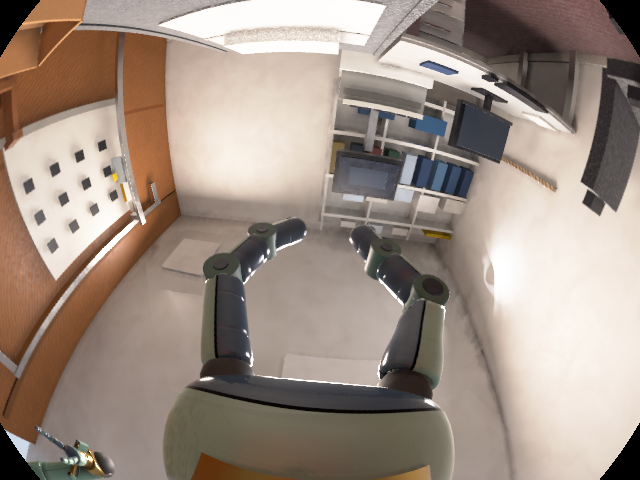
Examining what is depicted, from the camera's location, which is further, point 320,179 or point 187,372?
point 320,179

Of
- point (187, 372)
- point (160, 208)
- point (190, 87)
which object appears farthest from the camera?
point (160, 208)

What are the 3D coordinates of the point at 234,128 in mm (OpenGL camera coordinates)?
(-1087, 1417, -2435)

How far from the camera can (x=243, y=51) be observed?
3.058 ft

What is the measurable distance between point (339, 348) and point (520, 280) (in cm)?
176.4

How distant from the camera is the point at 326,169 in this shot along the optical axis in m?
2.52

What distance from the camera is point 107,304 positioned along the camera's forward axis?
1.61 meters

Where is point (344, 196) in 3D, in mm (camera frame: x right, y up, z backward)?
(283, 503, -2522)

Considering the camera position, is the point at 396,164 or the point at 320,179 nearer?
the point at 396,164

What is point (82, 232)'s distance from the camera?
1.24 meters

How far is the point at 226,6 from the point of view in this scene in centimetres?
43.5

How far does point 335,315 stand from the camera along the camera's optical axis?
6.687 feet

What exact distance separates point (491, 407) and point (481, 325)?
90.9cm

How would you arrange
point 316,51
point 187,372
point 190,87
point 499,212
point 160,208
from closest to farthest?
point 316,51
point 187,372
point 499,212
point 190,87
point 160,208

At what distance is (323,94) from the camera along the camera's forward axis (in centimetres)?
216.8

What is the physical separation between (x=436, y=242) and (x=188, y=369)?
356.5 cm

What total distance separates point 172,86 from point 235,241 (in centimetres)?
241.7

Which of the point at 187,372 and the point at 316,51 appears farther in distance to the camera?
the point at 187,372

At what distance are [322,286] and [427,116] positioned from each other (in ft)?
7.00

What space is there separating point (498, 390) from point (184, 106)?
485.5 centimetres

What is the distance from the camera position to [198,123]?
7.803 feet

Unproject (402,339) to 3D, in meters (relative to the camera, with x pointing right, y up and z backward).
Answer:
(0.020, -0.024, -0.047)

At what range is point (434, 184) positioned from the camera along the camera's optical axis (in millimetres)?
2333
